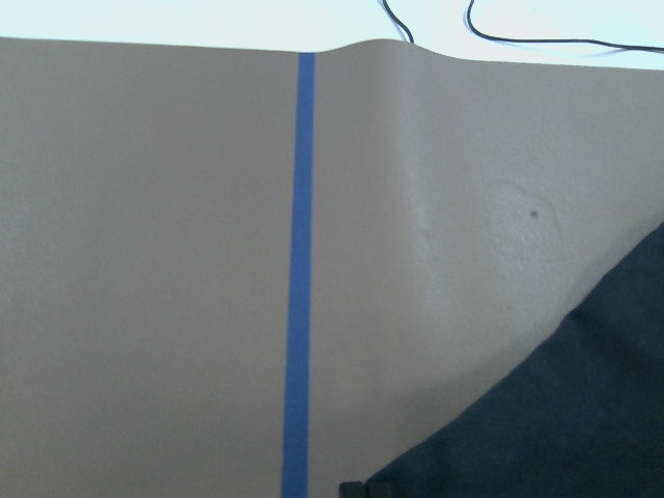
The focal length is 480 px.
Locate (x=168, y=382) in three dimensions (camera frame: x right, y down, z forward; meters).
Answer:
(-0.068, 0.055, 0.202)

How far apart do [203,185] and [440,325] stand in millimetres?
138

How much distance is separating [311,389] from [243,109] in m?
0.165

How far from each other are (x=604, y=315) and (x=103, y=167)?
0.847 ft

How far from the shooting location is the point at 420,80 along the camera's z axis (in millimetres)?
297

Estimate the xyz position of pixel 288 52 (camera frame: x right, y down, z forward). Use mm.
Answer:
(-27, -126, 304)

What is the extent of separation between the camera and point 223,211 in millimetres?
244

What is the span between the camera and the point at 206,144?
0.868 feet

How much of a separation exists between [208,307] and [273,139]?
0.104 meters

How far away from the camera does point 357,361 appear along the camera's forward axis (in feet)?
0.688

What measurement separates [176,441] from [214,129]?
164 millimetres

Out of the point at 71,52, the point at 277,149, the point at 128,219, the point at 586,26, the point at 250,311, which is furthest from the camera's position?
the point at 586,26

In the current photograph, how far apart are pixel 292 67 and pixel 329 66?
23mm

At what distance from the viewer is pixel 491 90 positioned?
0.296 meters

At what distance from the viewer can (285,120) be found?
276 mm

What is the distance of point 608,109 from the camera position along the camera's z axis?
0.295 m

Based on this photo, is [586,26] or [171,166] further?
[586,26]

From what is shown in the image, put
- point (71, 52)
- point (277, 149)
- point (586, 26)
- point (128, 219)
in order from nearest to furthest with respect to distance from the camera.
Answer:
point (128, 219)
point (277, 149)
point (71, 52)
point (586, 26)

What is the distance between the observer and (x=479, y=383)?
0.208 m

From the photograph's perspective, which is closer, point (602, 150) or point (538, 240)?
point (538, 240)

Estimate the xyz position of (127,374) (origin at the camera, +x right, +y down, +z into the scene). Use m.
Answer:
(-0.086, 0.051, 0.203)

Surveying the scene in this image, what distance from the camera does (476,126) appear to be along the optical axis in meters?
0.282

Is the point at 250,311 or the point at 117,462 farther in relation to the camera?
the point at 250,311
